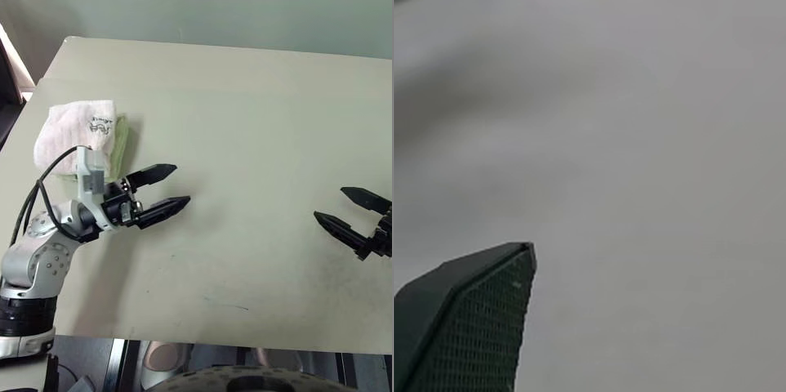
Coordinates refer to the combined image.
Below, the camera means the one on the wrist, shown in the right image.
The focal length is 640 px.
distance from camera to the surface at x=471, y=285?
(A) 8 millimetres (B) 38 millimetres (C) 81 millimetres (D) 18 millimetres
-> (C)
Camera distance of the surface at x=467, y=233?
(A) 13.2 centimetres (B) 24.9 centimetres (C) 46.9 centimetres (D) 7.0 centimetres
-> (B)
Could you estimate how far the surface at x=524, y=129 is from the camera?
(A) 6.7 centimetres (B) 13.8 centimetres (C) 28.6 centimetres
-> (C)
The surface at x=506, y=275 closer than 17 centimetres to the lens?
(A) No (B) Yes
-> (B)
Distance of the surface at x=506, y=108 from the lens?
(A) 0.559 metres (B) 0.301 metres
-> (B)
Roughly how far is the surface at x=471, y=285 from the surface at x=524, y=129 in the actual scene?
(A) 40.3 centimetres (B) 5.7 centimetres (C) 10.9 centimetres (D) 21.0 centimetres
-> (D)
